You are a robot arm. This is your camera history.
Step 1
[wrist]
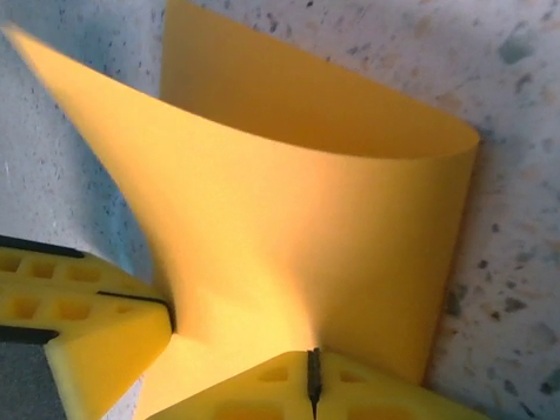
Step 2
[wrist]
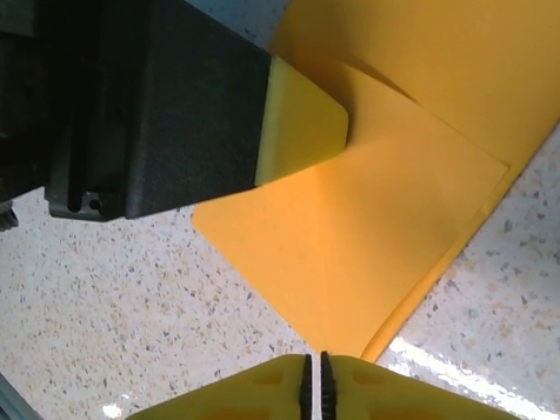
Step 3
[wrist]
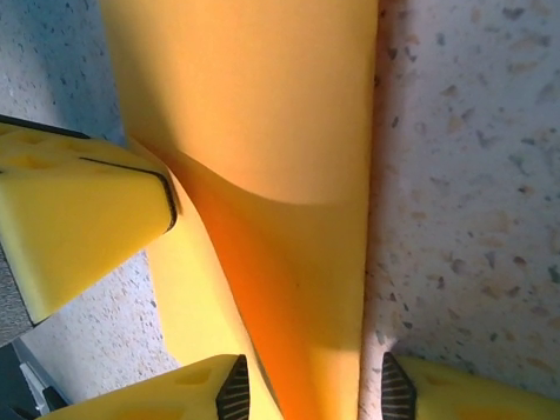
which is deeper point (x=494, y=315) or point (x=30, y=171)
point (x=30, y=171)
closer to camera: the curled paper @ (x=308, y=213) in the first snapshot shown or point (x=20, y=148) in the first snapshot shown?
curled paper @ (x=308, y=213) in the first snapshot shown
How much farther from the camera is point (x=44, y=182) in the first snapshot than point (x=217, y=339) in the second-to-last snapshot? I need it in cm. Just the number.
6.8
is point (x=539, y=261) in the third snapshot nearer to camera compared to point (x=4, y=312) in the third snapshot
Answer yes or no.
Yes.
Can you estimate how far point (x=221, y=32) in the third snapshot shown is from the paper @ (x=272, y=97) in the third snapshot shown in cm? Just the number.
1.8
